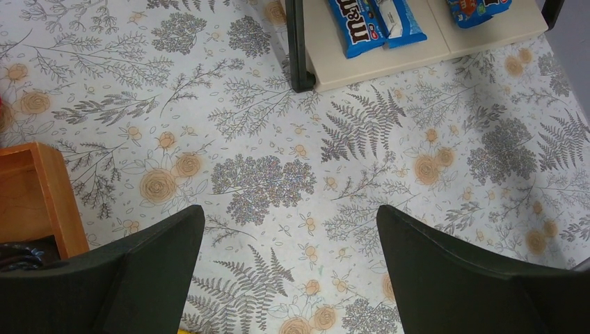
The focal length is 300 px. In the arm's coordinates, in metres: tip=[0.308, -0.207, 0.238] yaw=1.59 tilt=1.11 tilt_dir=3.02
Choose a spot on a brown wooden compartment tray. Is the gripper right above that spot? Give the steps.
Brown wooden compartment tray: at (35, 195)
Where the gripper would land: (245, 223)
Error right in the image ≈ -0.219 m
Error up in the image ≈ 0.027 m
Image right, in the arm's axes = (cos(yaw), sin(yaw)) = (cos(1.59), sin(1.59)) = (-0.019, 1.000)
Image up, in the arm's axes = (-sin(yaw), cos(yaw)) = (-1.000, -0.019)
Move = error right × image right + error up × image up = -0.219 × (-0.019, 1.000) + 0.027 × (-1.000, -0.019) = (-0.023, -0.220) m
New position = tip + move = (0.308, -0.207) + (-0.023, -0.220) = (0.285, -0.427) m
Length of the move = √((-0.023)² + (-0.220)²) = 0.221 m
Lined up (within 0.02 m)? 0.221 ≥ 0.02, so no
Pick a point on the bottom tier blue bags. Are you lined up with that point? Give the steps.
Bottom tier blue bags: at (362, 21)
Where the gripper would land: (245, 223)
Error right in the image ≈ 0.140 m
Error up in the image ≈ 0.267 m
Image right, in the arm's axes = (cos(yaw), sin(yaw)) = (cos(1.59), sin(1.59)) = (-0.019, 1.000)
Image up, in the arm's axes = (-sin(yaw), cos(yaw)) = (-1.000, -0.019)
Move = error right × image right + error up × image up = 0.140 × (-0.019, 1.000) + 0.267 × (-1.000, -0.019) = (-0.270, 0.135) m
New position = tip + move = (0.308, -0.207) + (-0.270, 0.135) = (0.038, -0.072) m
Length of the move = √((-0.270)² + 0.135²) = 0.302 m
Lined up (within 0.02 m)? 0.302 ≥ 0.02, so no
